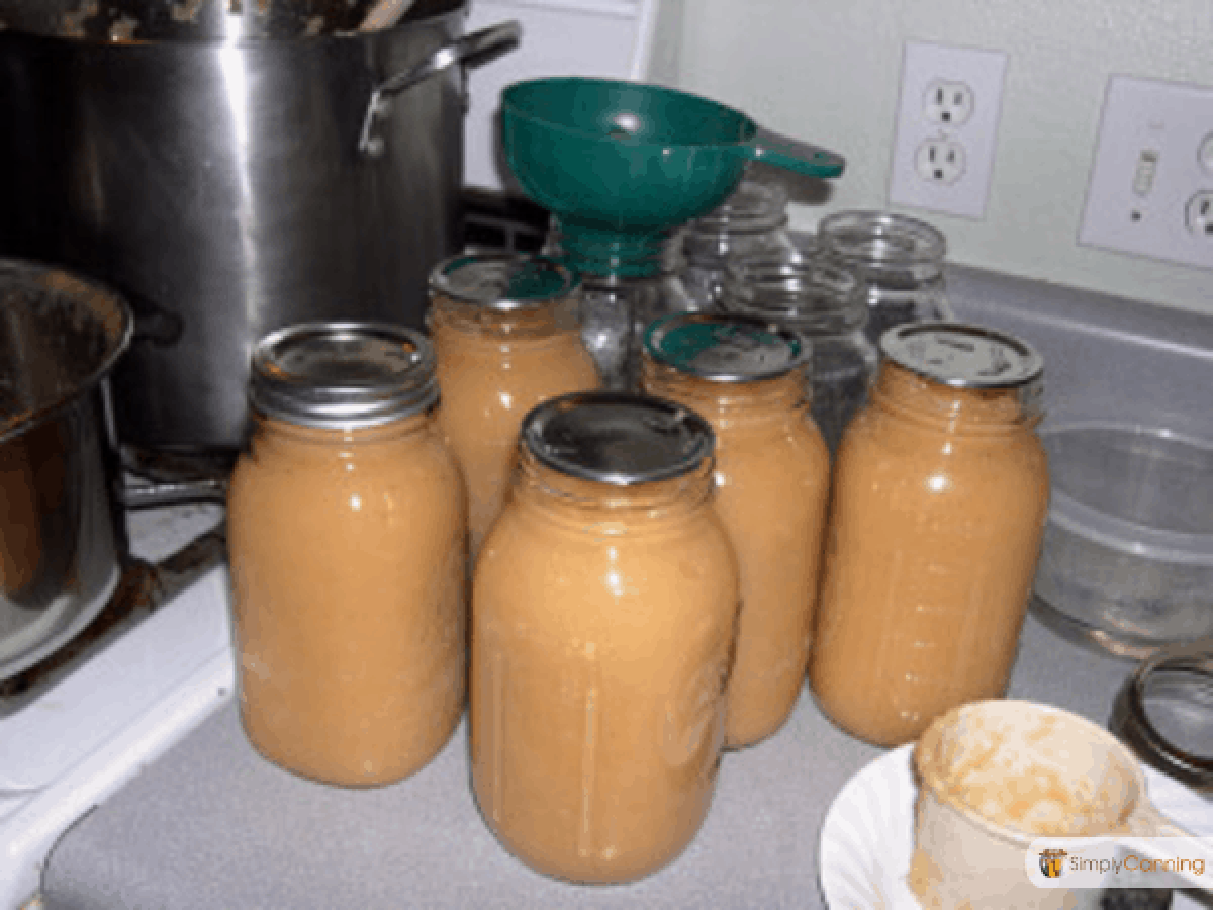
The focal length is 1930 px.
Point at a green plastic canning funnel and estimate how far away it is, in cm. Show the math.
Position in the image: (635, 154)
Opposite edges: (502, 142), (842, 170)
Apparent size = √((842 - 502)² + (170 - 142)²) = 341 px
True size ≈ 15.9 cm
Distance from the camera = focal length · true size / apparent size = 1930 · 15.9 / 341 = 90.0 cm
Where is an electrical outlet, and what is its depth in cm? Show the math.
Position in the image: (947, 128)
Opposite edges: (937, 211), (957, 47)
Apparent size = √((957 - 937)² + (211 - 47)²) = 165 px
True size ≈ 9.4 cm
Distance from the camera = focal length · true size / apparent size = 1930 · 9.4 / 165 = 110.0 cm
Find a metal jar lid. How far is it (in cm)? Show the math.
Position in the image: (617, 437)
Opposite edges: (522, 431), (714, 443)
Apparent size = √((714 - 522)² + (443 - 431)²) = 192 px
True size ≈ 7.6 cm
Distance from the camera = focal length · true size / apparent size = 1930 · 7.6 / 192 = 76.4 cm
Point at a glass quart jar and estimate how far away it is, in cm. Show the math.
Position in the image: (601, 640)
Opposite edges: (585, 878), (621, 393)
Apparent size = √((621 - 585)² + (878 - 393)²) = 486 px
True size ≈ 19.5 cm
Distance from the camera = focal length · true size / apparent size = 1930 · 19.5 / 486 = 77.4 cm
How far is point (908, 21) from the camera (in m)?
1.090
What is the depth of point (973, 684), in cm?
87.9
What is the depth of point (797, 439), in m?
0.847
